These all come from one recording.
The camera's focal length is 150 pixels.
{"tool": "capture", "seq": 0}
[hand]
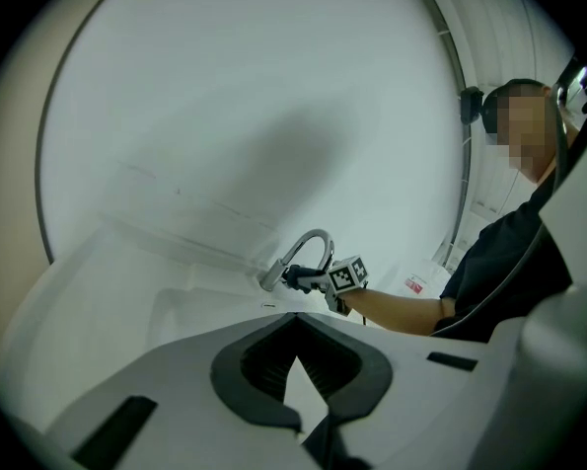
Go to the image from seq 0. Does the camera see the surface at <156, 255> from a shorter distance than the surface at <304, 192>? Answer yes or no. yes
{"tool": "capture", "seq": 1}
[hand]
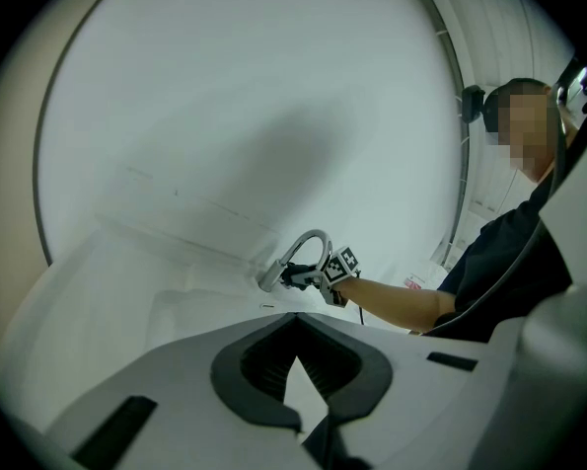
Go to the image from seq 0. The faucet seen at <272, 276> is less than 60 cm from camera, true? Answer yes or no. yes
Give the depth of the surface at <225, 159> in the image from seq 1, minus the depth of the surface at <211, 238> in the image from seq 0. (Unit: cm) -6.5
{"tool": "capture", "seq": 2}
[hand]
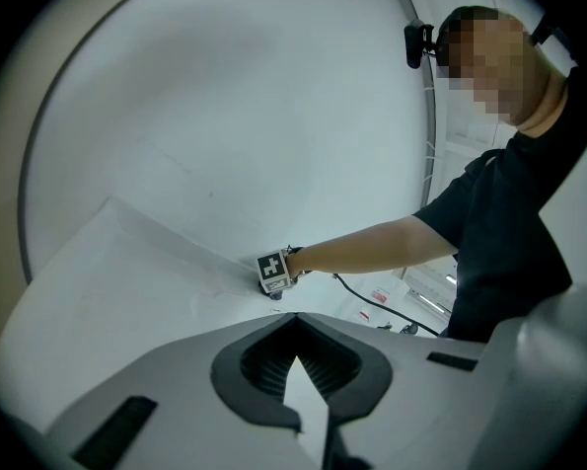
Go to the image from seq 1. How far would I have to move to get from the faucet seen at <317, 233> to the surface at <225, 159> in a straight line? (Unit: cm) 29.9
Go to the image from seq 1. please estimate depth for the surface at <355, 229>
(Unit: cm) 65.1
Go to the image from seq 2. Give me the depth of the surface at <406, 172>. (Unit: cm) 105.0
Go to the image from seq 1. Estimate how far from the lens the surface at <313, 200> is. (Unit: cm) 47.8
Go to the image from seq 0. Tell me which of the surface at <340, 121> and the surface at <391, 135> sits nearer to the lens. surface at <340, 121>
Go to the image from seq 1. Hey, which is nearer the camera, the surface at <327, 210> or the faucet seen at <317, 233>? faucet seen at <317, 233>
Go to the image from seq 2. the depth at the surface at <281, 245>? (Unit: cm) 52.4
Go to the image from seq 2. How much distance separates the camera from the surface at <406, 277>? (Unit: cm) 499.0
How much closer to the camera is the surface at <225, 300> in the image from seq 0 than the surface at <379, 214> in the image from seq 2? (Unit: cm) 64.3
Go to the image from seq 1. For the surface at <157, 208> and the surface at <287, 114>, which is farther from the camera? surface at <287, 114>
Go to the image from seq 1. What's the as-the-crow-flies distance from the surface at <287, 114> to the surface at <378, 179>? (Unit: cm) 45.8
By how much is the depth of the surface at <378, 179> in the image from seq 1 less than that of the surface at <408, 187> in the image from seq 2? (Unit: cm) 64.7
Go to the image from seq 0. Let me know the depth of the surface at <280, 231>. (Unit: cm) 47.3
